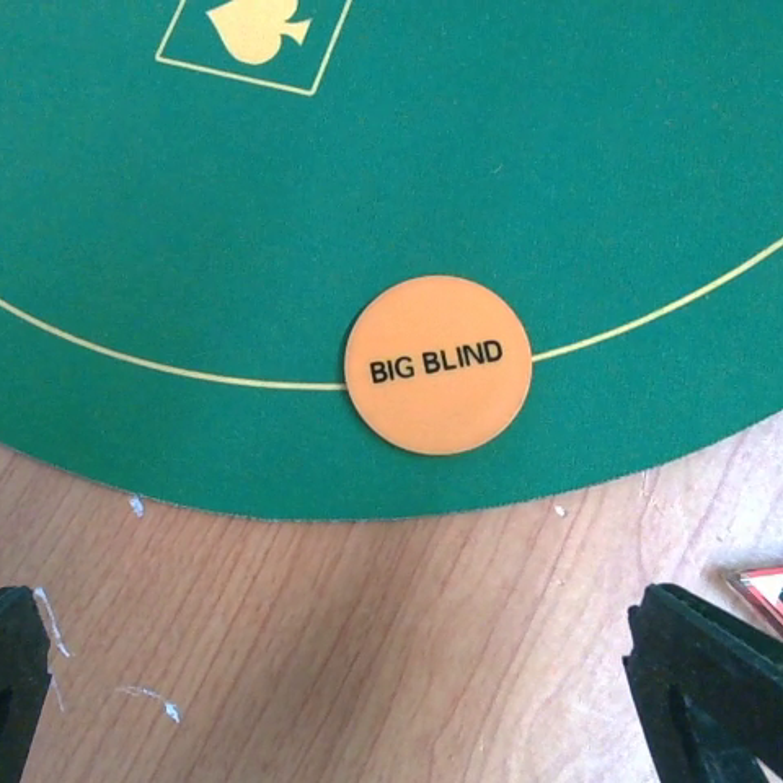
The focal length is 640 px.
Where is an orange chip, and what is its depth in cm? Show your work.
Location: (439, 351)
Edge pixels: (345, 365), (530, 365)
Apparent span = 530 - 345 = 185 px
Actual span ≈ 4.8 cm
Distance from the camera = focal length × actual span / apparent span = 640 × 4.8 / 185 = 16.6 cm
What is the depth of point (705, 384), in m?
0.163
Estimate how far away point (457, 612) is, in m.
0.160
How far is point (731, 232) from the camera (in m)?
0.171
